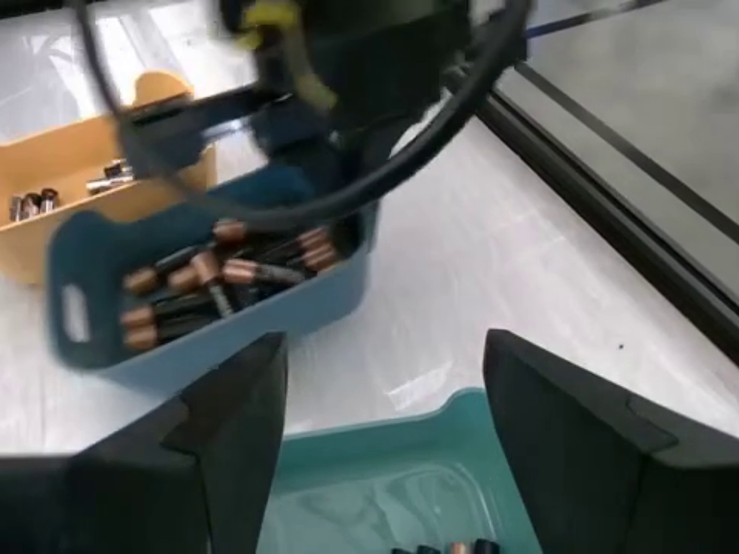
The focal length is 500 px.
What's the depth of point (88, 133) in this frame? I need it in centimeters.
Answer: Close to 32.2 centimeters.
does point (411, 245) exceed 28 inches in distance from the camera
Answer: no
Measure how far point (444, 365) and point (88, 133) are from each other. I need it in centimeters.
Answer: ~27.2 centimeters
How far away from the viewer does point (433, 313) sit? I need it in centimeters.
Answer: The camera is 30.3 centimeters from point (433, 313).
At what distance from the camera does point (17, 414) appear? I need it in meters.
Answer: 0.247 meters or so.
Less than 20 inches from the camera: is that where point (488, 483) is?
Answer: yes
